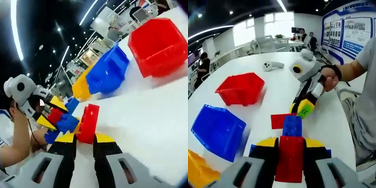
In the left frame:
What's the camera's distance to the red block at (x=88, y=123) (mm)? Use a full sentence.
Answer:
The camera is separated from the red block at (x=88, y=123) by 114 millimeters.
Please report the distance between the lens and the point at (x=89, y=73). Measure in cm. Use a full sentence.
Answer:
The camera sees the point at (x=89, y=73) at a depth of 29.0 centimeters.
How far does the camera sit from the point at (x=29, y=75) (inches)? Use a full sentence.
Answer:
Seen from the camera, the point at (x=29, y=75) lies at a depth of 116.8 inches.
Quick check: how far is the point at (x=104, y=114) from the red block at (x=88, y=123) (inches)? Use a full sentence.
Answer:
The actual distance between the point at (x=104, y=114) and the red block at (x=88, y=123) is close to 3.5 inches.
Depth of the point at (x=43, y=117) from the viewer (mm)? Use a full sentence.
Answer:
The z-distance from the camera to the point at (x=43, y=117) is 147 millimeters.
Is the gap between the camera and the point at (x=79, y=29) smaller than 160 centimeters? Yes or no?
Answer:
No
